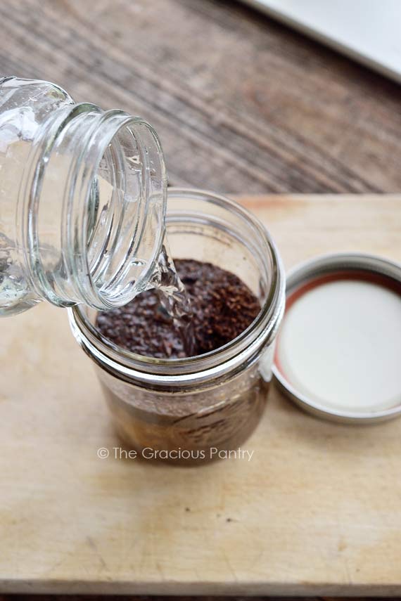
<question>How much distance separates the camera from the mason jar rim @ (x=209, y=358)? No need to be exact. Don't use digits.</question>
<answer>Forty-three centimetres</answer>
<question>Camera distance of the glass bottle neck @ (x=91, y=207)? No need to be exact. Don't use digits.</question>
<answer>Forty-two centimetres</answer>
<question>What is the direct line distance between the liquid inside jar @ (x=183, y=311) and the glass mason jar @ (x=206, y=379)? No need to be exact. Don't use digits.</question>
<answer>Five centimetres</answer>
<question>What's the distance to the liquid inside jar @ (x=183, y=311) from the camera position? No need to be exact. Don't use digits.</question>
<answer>Forty-eight centimetres</answer>
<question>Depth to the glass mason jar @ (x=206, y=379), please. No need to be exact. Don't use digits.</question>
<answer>Forty-three centimetres</answer>
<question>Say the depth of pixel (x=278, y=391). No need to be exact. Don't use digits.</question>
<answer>Fifty-one centimetres</answer>
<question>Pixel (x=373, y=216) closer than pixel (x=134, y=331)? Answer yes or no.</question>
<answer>No</answer>
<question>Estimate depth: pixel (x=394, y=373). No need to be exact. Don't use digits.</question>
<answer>Fifty-one centimetres</answer>
